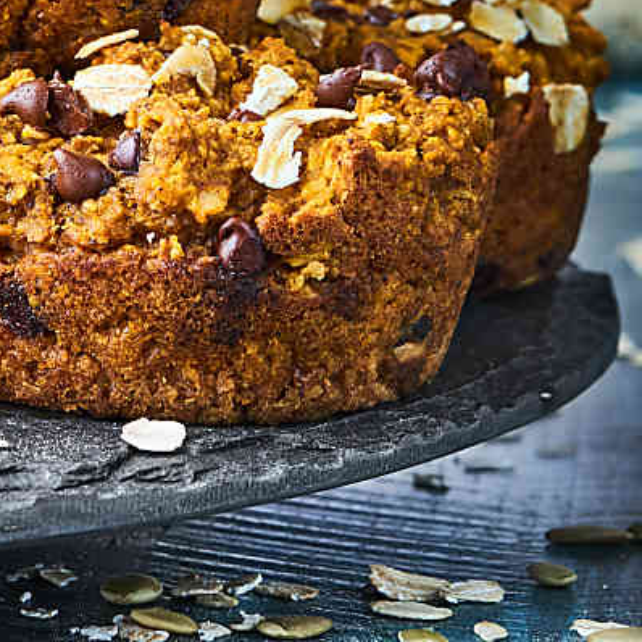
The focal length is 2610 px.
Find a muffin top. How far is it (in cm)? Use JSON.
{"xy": [178, 157], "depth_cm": 30.2}
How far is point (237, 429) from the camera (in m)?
0.303
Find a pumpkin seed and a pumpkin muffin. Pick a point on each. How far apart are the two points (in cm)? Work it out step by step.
Pumpkin seed: pixel (589, 534), depth ≈ 35.1 cm
Pumpkin muffin: pixel (184, 229), depth ≈ 30.1 cm
Offset across the image ≈ 7.1 cm
Depth offset = 35.1 - 30.1 = 5.0 cm
Straight-line distance = sqrt(offset across the image^2 + depth offset^2) = sqrt(7.1^2 + 5.0^2) = 8.7 cm
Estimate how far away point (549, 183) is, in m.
0.370
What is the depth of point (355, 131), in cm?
30.8
